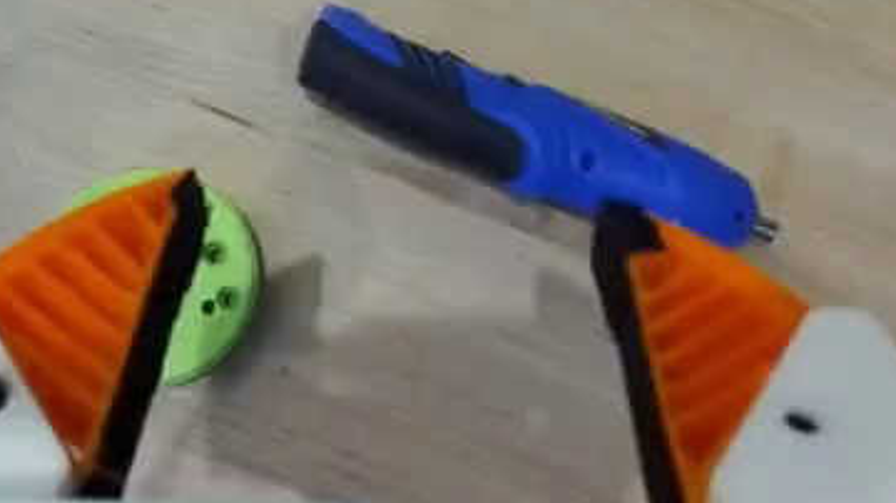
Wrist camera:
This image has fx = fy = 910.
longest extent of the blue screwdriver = 221 mm
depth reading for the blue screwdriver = 361 mm
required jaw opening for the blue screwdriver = 47 mm
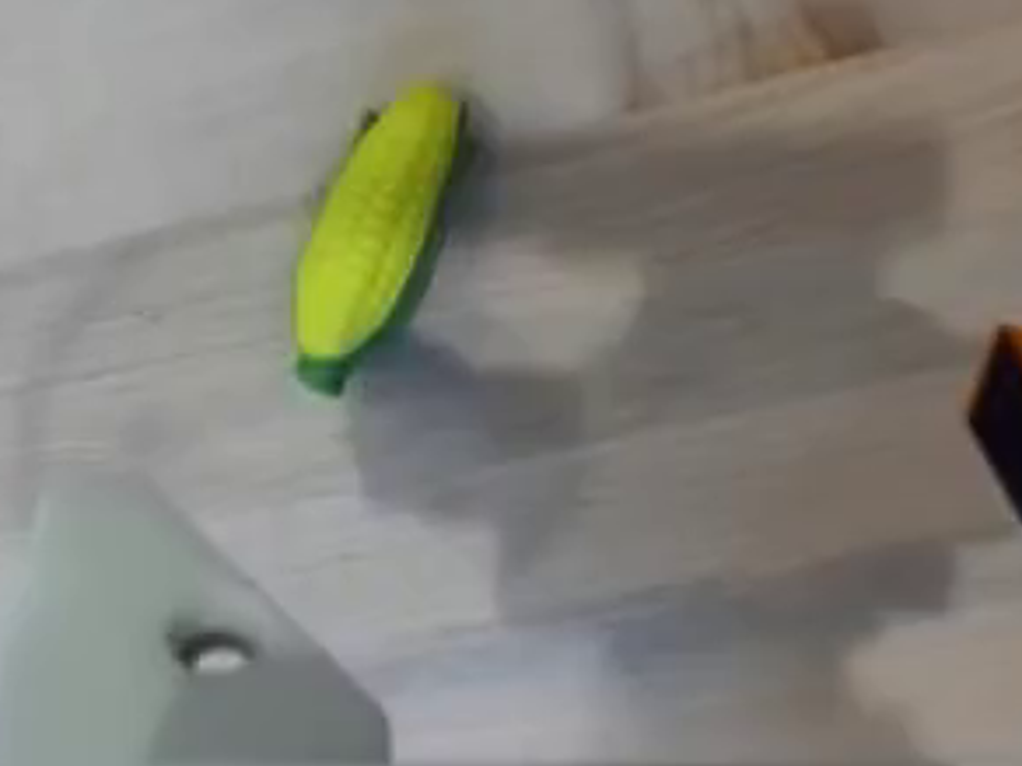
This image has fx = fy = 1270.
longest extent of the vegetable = 92 mm
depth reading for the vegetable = 352 mm
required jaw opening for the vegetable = 37 mm
